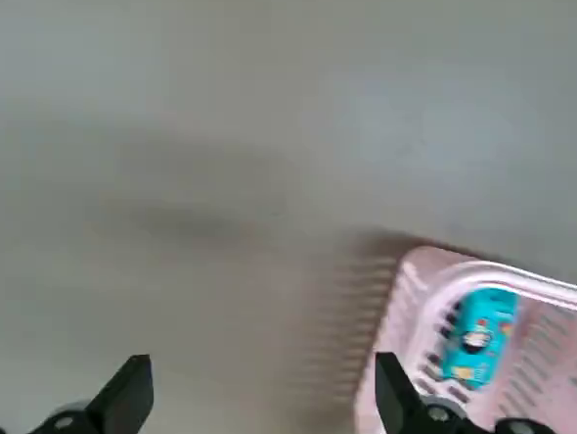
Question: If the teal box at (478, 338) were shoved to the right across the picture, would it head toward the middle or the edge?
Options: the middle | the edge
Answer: the edge

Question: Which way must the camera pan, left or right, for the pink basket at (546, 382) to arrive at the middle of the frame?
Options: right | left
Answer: right

